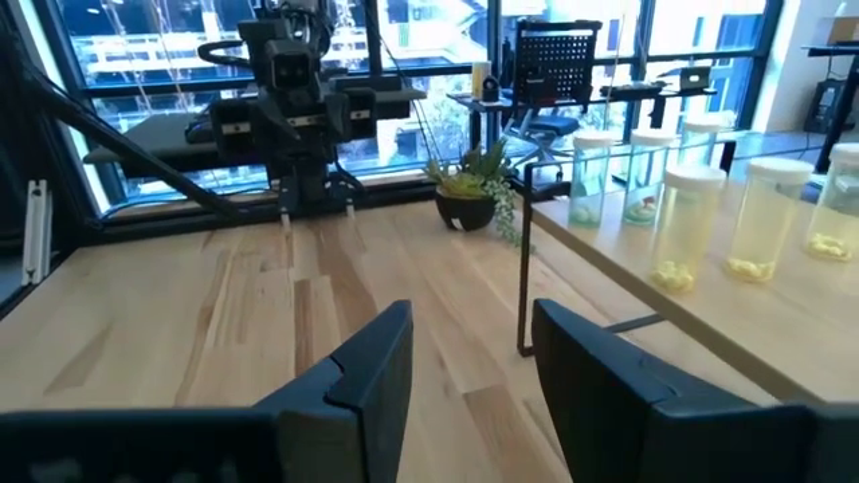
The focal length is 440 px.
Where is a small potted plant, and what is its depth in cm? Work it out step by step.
Pixel: (473, 192)
Endpoints: (436, 203), (512, 192)
Apparent size = √((512 − 436)² + (203 − 192)²) = 77 px
Physical size ≈ 12.0 cm
Depth = focal length × physical size ÷ apparent size = 440 × 12.0 ÷ 77 = 68.6 cm
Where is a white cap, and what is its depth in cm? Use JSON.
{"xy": [788, 172], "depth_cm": 20.4}
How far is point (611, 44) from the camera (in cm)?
410.0
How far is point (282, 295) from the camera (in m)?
0.52
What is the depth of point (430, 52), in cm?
354.1
